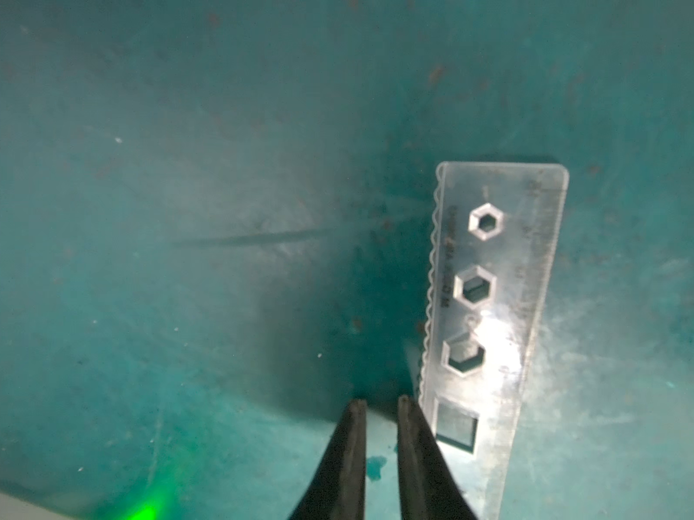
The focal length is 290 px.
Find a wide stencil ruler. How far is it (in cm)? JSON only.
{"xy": [498, 212], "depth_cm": 7.0}
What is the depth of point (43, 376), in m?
0.096
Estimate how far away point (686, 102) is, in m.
0.061
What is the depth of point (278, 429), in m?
0.096
